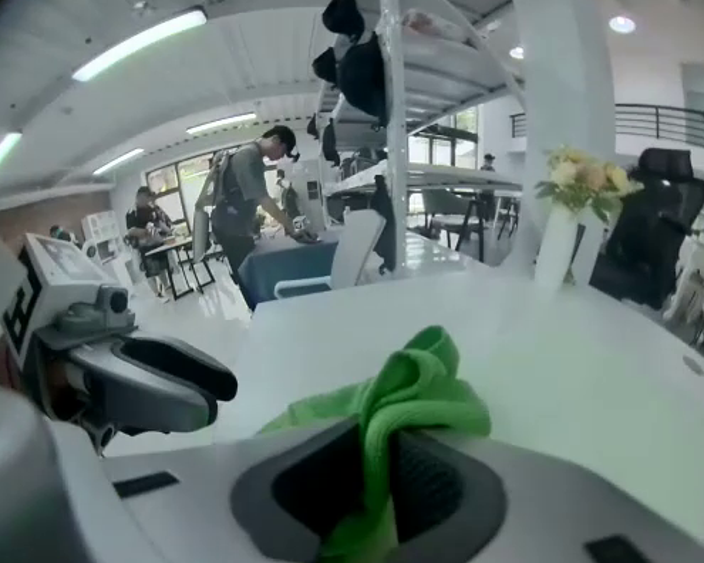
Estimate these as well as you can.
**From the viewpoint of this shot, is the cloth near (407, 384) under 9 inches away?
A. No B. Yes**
B

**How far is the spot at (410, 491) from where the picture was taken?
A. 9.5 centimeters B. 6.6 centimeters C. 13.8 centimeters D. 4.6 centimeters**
B

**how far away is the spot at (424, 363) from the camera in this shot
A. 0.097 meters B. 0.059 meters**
A

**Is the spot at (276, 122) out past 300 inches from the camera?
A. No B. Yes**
A

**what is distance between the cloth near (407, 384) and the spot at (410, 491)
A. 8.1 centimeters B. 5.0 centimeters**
B

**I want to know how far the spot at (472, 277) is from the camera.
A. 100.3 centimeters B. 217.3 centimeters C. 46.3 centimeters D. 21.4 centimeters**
C

